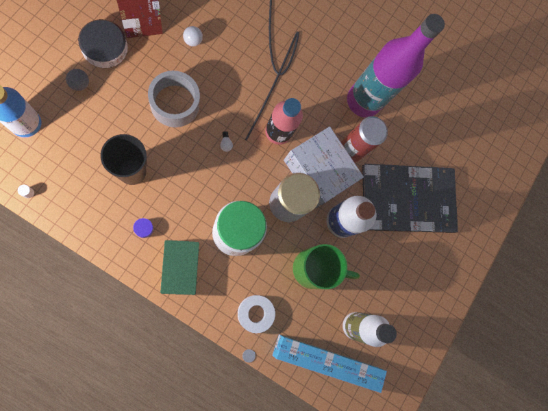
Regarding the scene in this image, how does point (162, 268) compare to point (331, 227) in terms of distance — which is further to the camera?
point (331, 227)

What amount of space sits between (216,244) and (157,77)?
1.068ft

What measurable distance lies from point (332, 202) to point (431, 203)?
0.204m

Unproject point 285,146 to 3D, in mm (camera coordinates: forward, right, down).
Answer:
(955, 22, -118)

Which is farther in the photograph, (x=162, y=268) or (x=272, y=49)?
(x=272, y=49)

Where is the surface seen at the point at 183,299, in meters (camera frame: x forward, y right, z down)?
(0.875, -0.165, 0.171)

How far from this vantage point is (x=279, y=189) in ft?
2.717

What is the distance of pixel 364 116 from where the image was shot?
986 mm

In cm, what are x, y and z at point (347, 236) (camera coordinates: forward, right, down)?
(92.3, 14.1, 6.0)

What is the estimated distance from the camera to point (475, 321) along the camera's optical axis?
163.5cm

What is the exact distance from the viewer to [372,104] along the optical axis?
926 mm

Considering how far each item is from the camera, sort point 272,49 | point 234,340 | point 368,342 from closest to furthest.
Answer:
point 368,342 < point 234,340 < point 272,49

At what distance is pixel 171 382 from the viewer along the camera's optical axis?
1.446m

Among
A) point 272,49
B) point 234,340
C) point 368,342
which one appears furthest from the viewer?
point 272,49

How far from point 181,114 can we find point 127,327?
2.719 ft

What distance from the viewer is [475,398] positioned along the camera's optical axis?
1591mm

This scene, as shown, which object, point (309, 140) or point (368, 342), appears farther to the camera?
point (309, 140)

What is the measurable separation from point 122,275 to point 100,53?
1.343 feet

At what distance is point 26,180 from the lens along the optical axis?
865 mm

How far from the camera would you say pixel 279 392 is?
149.2 centimetres

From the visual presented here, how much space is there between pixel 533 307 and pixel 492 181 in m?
0.894

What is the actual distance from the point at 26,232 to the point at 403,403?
1.166 m

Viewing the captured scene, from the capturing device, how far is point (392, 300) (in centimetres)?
93.9
